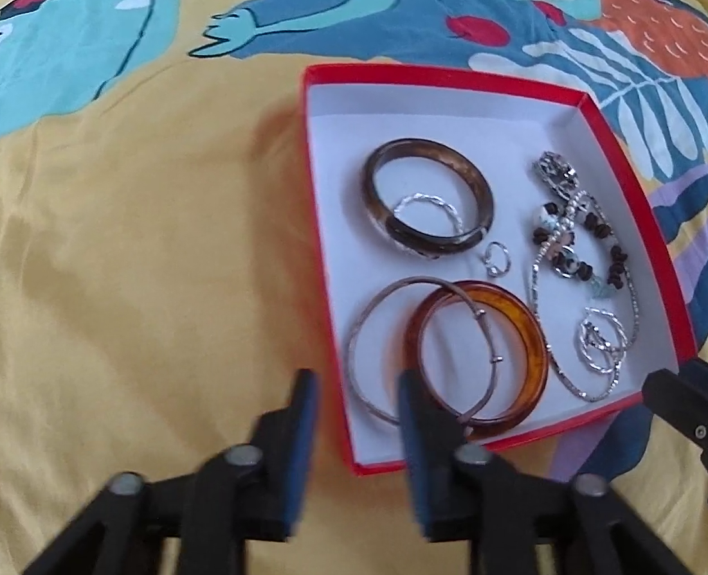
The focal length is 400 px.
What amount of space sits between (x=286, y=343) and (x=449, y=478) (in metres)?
0.117

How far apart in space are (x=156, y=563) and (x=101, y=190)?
0.211 meters

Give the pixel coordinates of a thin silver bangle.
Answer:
[370, 352]

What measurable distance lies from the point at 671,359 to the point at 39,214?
0.401m

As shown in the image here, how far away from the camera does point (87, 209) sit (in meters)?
0.193

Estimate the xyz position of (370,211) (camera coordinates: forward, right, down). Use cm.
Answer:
(19.7, 0.8, -3.9)

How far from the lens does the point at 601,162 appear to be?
0.745 ft

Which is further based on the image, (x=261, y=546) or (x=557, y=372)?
(x=557, y=372)

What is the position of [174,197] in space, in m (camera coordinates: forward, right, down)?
(0.200, -0.100, -0.049)

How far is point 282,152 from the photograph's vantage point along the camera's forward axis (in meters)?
0.216

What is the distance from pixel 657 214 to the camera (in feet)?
0.775

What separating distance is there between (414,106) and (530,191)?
92mm

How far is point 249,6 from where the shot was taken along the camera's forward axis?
27.6cm

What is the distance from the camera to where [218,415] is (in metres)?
0.164

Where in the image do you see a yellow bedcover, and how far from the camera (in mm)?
(73,294), 175 mm

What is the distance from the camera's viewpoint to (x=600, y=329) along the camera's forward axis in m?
0.200

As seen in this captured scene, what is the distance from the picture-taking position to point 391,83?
8.37 inches

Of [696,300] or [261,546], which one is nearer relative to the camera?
[261,546]
